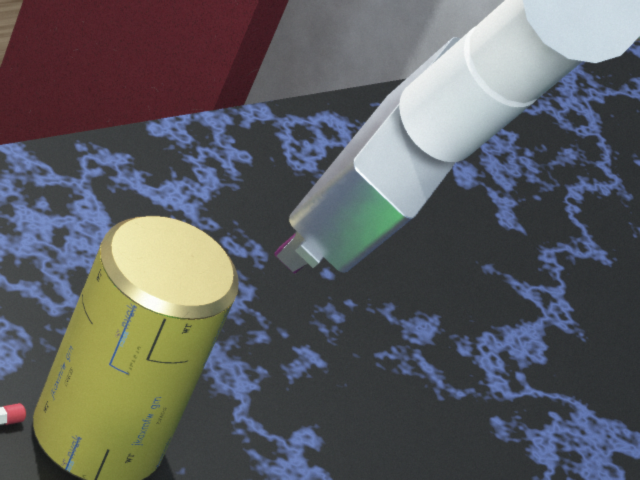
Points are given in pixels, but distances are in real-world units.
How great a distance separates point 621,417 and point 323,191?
1.111ft

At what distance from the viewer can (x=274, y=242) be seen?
134.7 cm

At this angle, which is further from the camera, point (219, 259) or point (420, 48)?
point (420, 48)

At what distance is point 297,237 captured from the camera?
112.1 cm

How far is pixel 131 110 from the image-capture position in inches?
91.26

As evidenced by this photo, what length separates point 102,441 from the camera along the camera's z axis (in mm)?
1142

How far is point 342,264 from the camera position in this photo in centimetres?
108.7

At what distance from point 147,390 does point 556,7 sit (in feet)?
0.904

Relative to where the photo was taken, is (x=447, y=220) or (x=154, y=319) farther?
(x=447, y=220)

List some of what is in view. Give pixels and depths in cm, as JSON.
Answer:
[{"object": "can", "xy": [134, 349], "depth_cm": 110.5}]

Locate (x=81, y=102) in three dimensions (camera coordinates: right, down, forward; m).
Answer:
(-0.232, -0.134, 2.381)

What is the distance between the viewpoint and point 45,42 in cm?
241.3

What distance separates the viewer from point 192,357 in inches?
43.98

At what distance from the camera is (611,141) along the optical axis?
1.538 metres

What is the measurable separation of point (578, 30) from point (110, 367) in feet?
0.914

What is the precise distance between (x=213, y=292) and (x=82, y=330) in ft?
0.212

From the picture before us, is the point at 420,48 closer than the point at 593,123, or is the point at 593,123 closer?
the point at 593,123

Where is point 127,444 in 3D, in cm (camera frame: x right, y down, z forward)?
(-9.0, 9.6, 114.4)
